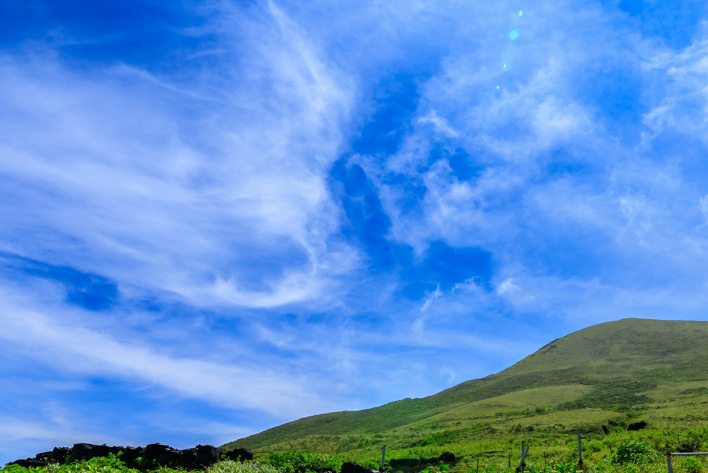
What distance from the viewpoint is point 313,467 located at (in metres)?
46.2

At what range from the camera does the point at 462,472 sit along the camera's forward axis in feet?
163

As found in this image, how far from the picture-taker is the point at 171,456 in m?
38.7

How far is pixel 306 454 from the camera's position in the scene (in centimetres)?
6493

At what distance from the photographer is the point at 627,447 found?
44377 millimetres

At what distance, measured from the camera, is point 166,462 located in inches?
1506

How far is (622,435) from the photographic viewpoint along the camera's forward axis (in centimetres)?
6608

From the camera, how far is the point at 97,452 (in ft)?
125
